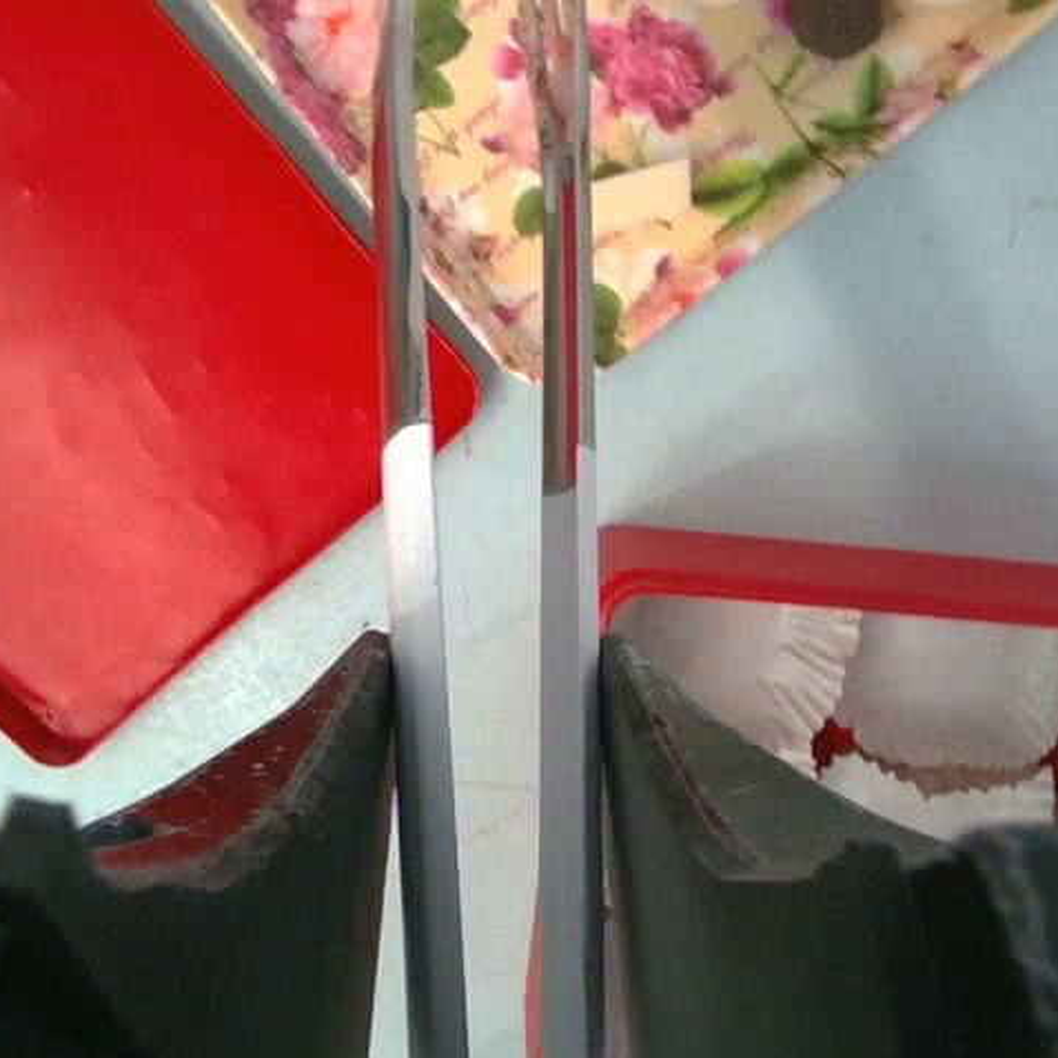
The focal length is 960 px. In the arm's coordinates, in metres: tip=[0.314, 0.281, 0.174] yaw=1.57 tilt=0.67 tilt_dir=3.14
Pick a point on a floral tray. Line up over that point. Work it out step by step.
Floral tray: at (721, 100)
Spot straight below the gripper: (501, 481)
Error right in the picture ~ 0.067 m
Error up in the picture ~ 0.114 m
Picture right, in the arm's axes = (cos(yaw), sin(yaw)) = (cos(1.57), sin(1.57)) = (0.001, 1.000)
Picture up, in the arm's axes = (-sin(yaw), cos(yaw)) = (-1.000, 0.001)
Move = error right * picture right + error up * picture up = 0.067 * (0.001, 1.000) + 0.114 * (-1.000, 0.001) = (-0.114, 0.067) m
Target = tip + move = (0.314, 0.281) + (-0.114, 0.067) = (0.200, 0.348) m
Distance to move = sqrt((-0.114)**2 + 0.067**2) = 0.132 m
Lined up already (within 0.02 m)? 0.132 >= 0.02, so no
